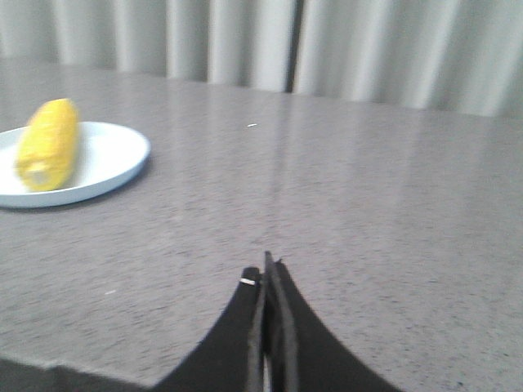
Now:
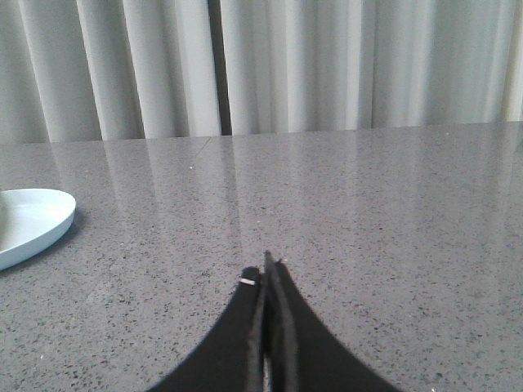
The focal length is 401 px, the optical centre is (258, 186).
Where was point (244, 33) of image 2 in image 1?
out of view
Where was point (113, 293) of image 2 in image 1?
[174, 244]
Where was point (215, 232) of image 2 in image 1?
[268, 200]
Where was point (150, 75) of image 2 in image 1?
[224, 20]
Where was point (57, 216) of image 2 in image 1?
[130, 157]
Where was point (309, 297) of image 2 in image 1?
[350, 285]
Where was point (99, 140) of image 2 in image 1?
[168, 76]
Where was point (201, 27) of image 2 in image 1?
out of view
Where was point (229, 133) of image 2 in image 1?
[293, 91]
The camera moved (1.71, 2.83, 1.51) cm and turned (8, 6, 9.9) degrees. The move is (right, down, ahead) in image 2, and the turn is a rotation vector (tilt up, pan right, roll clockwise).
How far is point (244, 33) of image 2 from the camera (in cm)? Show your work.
Same point in image 1: out of view, so can't triangulate
Estimated depth ≈ 70.9 cm
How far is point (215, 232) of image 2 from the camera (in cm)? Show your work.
Same point in image 1: (268, 200)
Lens distortion: small
Corrected for the turn = (268, 200) rotated by (-8, -6, -9.9) degrees = (233, 258)
Disparity in y = 258 - 232 = 26 px
Pixels from centre = 258 - 186 = 72 px
Depth = (focal length · move down - pixels from centre · move ahead) / disparity = (401 · 2.83 - 72 · 1.51) / 26 = (1134.83 - 108.72) / 26 = 1026.11 / 26 = 39.5 cm
